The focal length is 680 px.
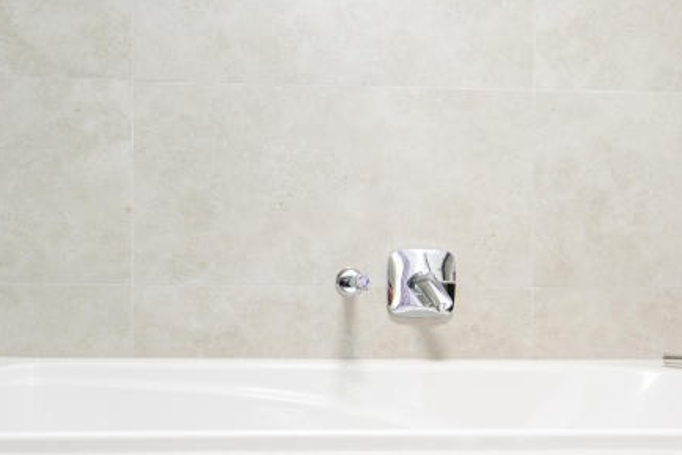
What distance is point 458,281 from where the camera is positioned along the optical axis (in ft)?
4.61

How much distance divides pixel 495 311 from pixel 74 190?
894 mm

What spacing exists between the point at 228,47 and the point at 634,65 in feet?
2.76

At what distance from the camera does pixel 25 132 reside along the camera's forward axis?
53.2 inches

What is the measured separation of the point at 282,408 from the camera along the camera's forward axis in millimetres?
1198

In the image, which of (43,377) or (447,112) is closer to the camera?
(43,377)

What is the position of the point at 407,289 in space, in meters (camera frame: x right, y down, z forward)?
(0.12, 0.12, 1.27)

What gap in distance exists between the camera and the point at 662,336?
4.77 ft

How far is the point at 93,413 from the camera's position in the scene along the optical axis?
117 cm

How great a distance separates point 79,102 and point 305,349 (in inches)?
26.5

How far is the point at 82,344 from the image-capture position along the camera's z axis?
4.37ft

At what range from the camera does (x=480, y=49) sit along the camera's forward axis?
145cm

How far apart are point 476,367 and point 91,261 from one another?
786mm

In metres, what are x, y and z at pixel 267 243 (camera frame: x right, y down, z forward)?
(-0.15, 0.04, 1.38)

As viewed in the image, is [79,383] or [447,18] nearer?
[79,383]

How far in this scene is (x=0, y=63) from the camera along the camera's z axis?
1.35 metres

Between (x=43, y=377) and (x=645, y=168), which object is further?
(x=645, y=168)

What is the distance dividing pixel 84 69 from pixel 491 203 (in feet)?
2.85

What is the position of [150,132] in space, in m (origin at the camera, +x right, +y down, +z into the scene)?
(-0.39, -0.19, 1.37)

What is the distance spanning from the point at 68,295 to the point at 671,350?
49.6 inches

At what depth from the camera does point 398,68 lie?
4.69 ft
